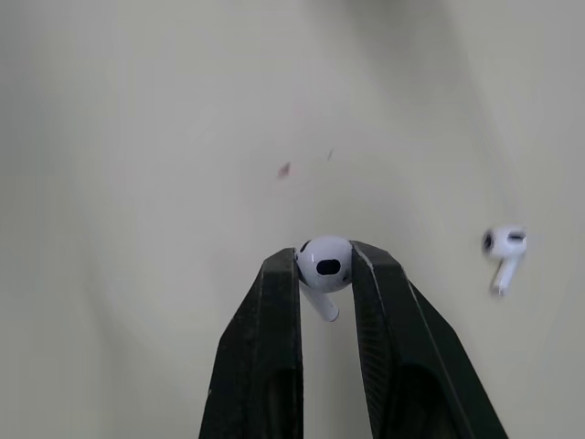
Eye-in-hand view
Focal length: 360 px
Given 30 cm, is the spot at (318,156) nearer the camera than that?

yep

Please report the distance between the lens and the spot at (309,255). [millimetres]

Looks like 94 mm.

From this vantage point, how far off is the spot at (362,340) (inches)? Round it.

It's roughly 3 in from the lens.

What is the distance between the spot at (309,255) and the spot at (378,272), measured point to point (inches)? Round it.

1 in

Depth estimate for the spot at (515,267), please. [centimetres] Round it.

Its depth is about 18 cm.

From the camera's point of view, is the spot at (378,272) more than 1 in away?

yep

